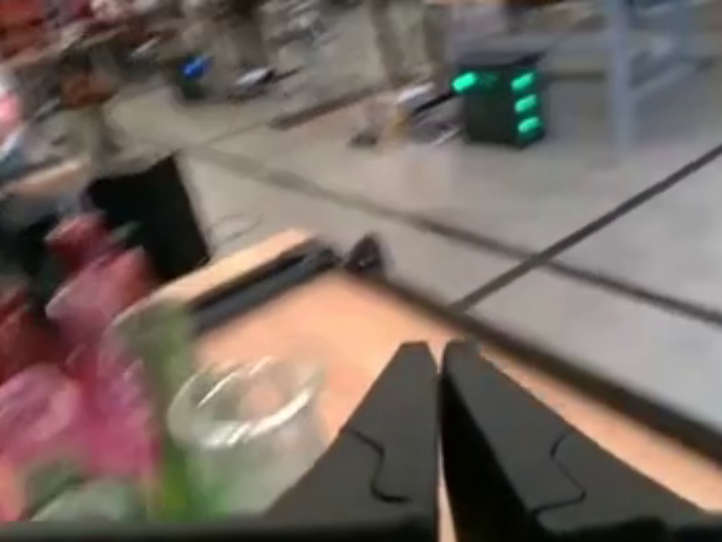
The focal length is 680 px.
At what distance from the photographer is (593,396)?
58.6cm

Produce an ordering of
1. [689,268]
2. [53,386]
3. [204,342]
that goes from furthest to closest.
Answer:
[689,268] > [204,342] > [53,386]

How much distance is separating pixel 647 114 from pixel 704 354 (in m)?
2.19

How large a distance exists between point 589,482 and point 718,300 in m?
2.33

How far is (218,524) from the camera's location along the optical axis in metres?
0.04

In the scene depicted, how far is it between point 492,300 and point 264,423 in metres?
2.24

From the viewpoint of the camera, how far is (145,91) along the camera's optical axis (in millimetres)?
5426

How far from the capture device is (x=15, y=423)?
0.37m

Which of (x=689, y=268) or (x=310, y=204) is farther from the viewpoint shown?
(x=310, y=204)

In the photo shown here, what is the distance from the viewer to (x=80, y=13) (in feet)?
15.83

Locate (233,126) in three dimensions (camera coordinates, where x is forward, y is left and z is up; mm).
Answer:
(5016, 943, 1074)

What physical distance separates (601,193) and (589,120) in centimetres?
98.8

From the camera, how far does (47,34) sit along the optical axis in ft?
15.43

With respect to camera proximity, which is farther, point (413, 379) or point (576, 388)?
point (576, 388)

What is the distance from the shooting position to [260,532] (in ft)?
0.12

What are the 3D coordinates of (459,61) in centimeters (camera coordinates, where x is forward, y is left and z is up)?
(362.8, -53.7, 113.6)

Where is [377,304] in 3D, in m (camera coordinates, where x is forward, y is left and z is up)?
(0.820, -0.021, -0.040)

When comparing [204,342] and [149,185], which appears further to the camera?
[149,185]

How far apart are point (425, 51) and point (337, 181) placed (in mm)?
913

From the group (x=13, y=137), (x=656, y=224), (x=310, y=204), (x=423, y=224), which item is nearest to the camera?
(x=13, y=137)

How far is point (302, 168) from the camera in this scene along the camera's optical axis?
4.19 meters

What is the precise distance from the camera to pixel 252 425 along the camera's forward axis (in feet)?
0.80

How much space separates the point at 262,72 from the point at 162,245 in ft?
9.15
